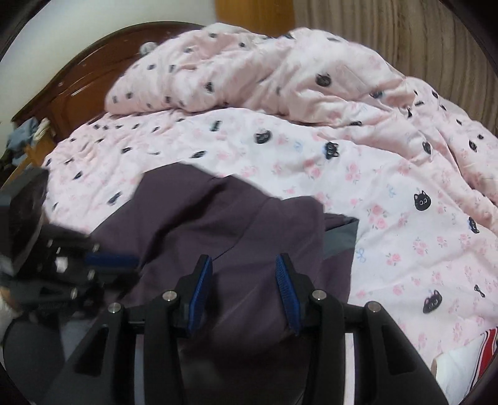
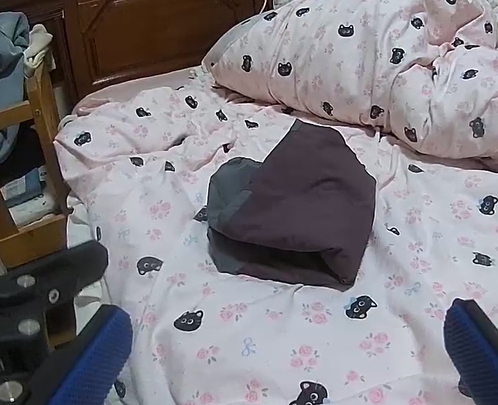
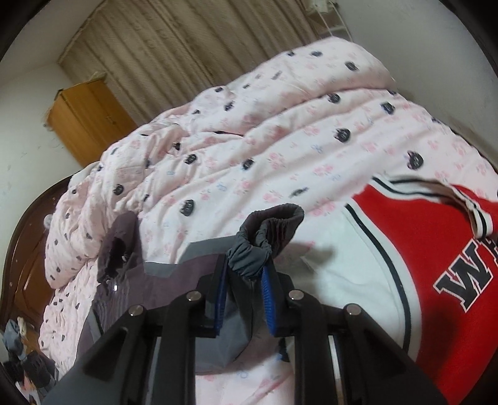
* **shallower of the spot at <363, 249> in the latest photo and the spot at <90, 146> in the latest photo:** The spot at <363, 249> in the latest photo.
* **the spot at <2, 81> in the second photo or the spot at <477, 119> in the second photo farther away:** The spot at <2, 81> in the second photo.
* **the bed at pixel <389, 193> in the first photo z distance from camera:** 198mm.
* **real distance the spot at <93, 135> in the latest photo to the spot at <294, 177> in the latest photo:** 1894mm.
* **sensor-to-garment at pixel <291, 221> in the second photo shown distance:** 416mm.
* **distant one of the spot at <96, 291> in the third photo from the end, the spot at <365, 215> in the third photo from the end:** The spot at <365, 215> in the third photo from the end.
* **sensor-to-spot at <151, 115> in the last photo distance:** 1806mm.
